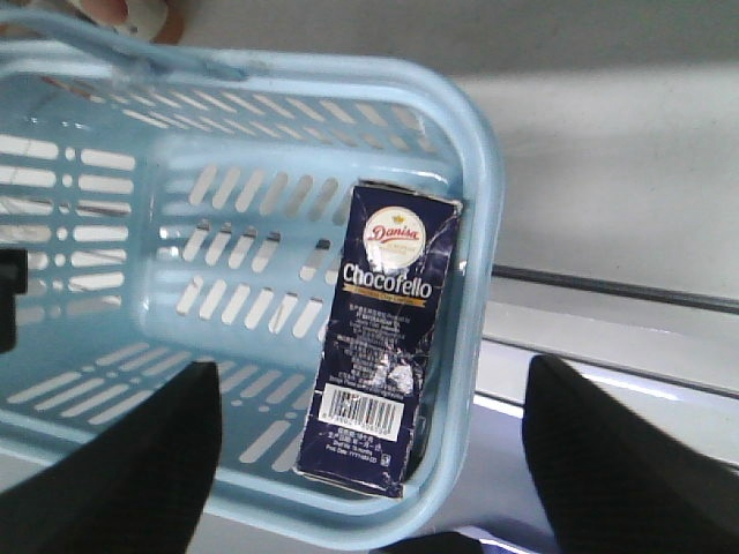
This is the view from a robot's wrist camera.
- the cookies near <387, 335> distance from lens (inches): 8.2
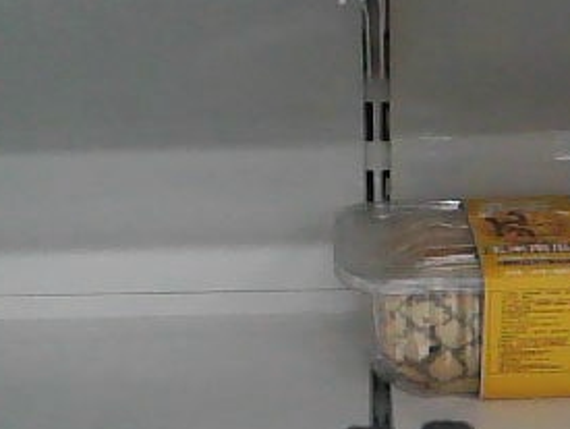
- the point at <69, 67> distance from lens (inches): 28.4
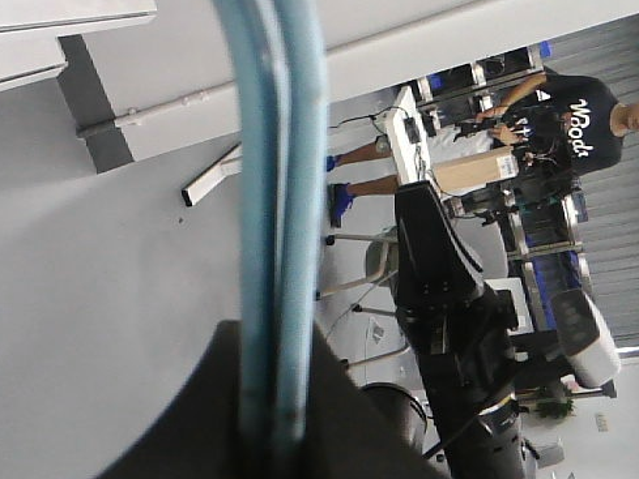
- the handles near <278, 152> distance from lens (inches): 3.4
